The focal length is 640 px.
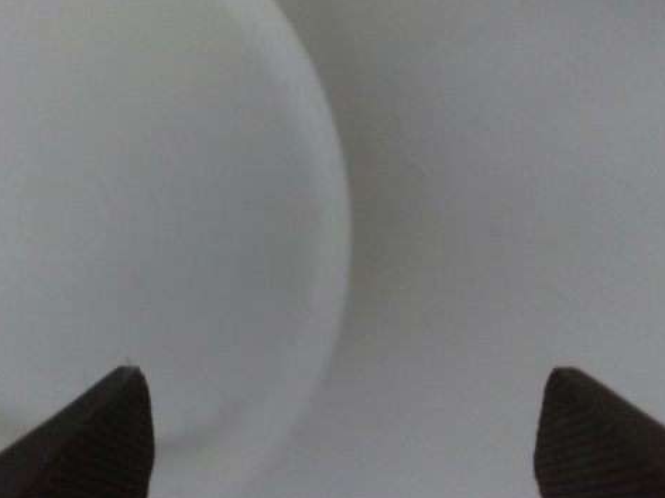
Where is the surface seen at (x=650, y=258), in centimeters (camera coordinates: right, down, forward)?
(8.4, 0.3, 17.5)

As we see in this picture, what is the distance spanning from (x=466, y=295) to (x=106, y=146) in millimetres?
115

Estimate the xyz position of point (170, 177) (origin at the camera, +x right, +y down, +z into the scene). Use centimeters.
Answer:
(-4.8, -2.1, 18.8)

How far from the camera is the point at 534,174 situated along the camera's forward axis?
0.578 feet

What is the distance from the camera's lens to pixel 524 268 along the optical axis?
179 millimetres

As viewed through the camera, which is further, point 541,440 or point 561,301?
point 561,301

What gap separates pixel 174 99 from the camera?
185 mm

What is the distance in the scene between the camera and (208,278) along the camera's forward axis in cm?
18.9

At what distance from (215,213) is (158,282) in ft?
0.091

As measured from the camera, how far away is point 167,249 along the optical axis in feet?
0.623

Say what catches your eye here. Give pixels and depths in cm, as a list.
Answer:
- white bowl (98, 222): 19.2 cm

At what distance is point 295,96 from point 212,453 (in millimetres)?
110

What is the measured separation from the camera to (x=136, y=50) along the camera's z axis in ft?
0.610

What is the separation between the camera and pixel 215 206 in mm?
187

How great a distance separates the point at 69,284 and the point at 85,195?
2.8 centimetres

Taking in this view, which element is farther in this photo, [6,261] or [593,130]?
[6,261]

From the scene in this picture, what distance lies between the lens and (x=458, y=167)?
0.179 meters

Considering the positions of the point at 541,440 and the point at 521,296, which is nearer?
the point at 541,440
